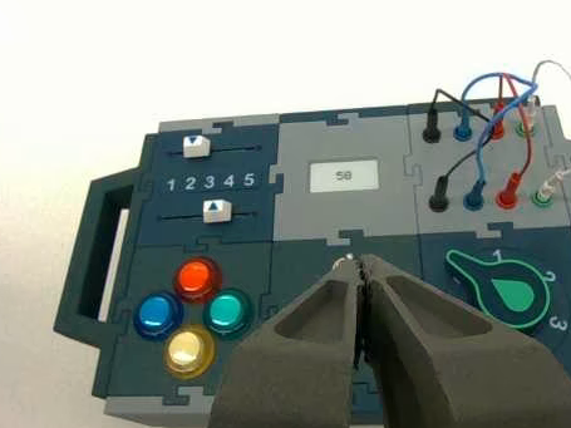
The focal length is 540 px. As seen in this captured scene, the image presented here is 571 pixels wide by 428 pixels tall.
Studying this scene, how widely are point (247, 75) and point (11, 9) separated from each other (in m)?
0.34

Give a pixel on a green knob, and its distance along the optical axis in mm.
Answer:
(512,291), 298 mm

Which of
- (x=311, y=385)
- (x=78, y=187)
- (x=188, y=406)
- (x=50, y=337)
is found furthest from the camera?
(x=78, y=187)

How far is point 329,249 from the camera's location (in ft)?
1.18

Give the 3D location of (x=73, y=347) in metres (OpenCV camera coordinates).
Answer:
(-0.173, 0.109, 0.462)

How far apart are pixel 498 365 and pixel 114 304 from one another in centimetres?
33.2

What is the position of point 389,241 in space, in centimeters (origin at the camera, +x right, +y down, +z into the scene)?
(7.0, 1.8, 35.3)

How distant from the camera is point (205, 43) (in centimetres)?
59.0

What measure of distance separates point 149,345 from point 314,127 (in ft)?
0.63

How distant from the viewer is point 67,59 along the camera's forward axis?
61.9 cm

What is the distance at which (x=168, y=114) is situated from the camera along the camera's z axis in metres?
0.55

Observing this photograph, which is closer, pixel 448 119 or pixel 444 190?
pixel 444 190

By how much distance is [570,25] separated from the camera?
19.93 inches

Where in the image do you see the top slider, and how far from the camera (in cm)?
[196, 147], 40.1 cm

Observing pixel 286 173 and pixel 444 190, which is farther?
pixel 286 173

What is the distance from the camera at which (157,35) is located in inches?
24.00

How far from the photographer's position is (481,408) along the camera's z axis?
71mm

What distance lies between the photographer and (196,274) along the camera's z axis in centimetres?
36.0

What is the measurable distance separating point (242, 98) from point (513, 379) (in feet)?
1.63
